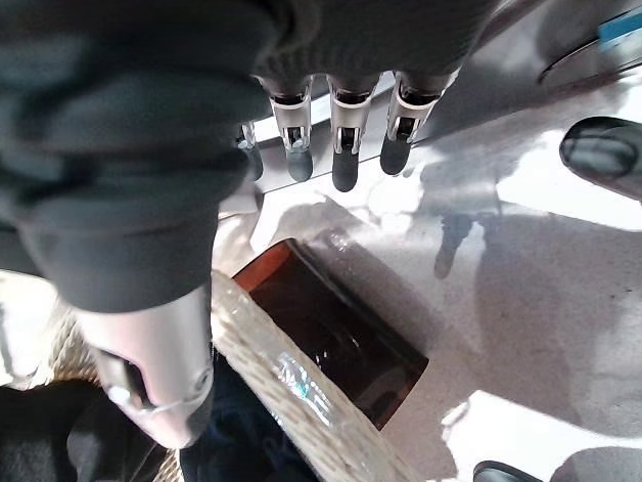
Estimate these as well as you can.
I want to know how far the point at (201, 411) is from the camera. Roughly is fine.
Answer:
79 millimeters.
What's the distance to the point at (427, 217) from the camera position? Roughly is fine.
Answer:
515 millimeters.
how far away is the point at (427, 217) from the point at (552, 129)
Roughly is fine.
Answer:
183 millimeters.
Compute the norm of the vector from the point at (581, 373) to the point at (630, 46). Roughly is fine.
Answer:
358 millimeters.
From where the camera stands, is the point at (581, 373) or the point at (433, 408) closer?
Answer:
The point at (581, 373).
